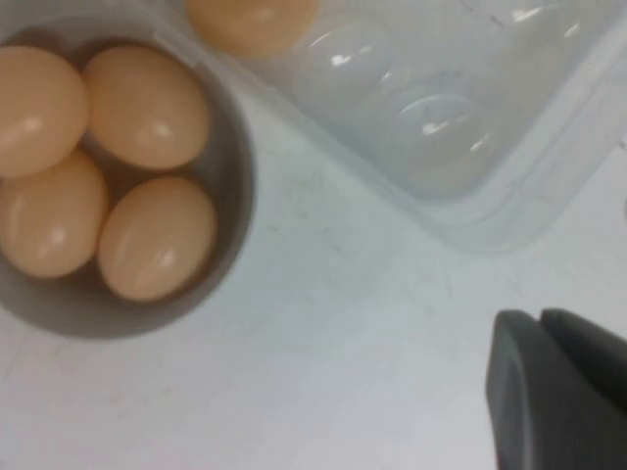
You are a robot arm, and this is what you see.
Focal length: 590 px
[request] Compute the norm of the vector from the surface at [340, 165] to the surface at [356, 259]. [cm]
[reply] 4.5 cm
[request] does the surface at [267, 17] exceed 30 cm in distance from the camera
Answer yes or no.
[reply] no
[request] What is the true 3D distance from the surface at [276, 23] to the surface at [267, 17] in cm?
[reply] 0.4 cm
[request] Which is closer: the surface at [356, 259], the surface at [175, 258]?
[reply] the surface at [175, 258]
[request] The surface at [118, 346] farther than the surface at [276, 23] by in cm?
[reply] 6.5 cm
